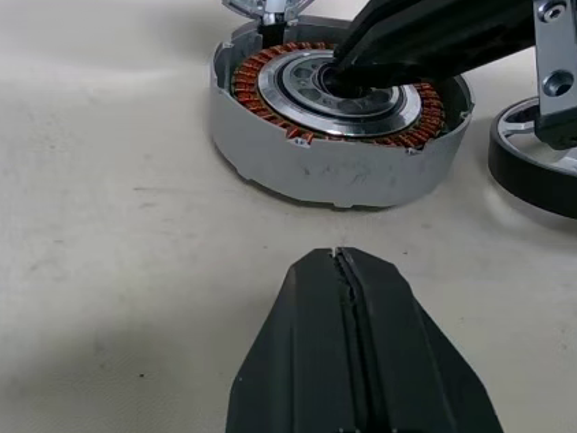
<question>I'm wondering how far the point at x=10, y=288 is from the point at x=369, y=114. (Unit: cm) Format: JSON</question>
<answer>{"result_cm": 12.4}</answer>
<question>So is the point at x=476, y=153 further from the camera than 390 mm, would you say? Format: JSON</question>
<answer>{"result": false}</answer>
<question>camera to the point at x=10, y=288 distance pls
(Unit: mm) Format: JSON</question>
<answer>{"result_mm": 147}</answer>
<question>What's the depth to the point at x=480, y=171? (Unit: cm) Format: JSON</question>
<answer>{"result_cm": 21.1}</answer>
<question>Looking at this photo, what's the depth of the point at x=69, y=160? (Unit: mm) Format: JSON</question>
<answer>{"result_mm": 188}</answer>
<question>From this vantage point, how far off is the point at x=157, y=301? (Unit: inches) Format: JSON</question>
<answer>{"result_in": 5.9}</answer>
